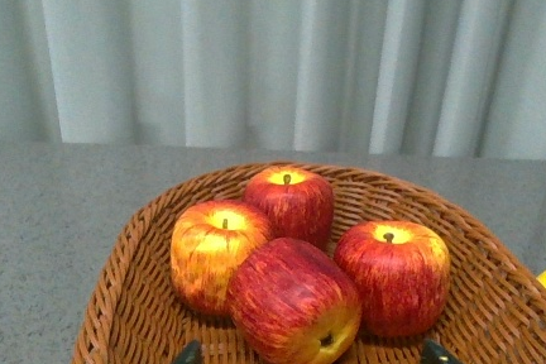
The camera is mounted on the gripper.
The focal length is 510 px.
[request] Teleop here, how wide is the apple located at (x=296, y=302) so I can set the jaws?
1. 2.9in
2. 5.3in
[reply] 1.
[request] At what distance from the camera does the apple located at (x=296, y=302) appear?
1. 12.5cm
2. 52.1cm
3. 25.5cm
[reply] 3.
